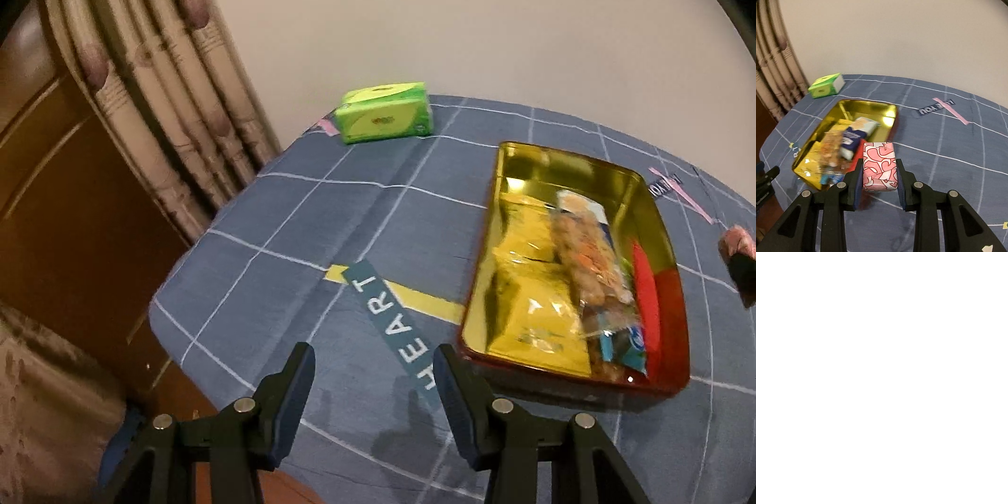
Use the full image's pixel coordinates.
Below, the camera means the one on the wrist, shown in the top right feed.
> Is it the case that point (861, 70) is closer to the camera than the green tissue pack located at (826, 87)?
no
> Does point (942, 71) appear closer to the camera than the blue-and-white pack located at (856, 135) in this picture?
no
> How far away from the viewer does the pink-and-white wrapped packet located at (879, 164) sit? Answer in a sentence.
It's 10.5 cm away.
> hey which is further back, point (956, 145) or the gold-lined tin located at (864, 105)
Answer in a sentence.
It's the gold-lined tin located at (864, 105).
